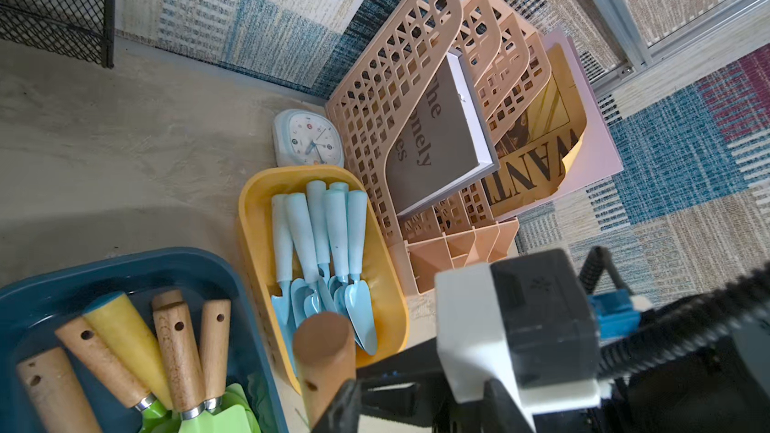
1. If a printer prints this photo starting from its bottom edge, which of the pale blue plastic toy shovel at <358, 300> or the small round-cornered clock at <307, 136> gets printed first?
the pale blue plastic toy shovel
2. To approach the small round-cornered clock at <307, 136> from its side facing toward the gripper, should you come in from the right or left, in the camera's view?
right
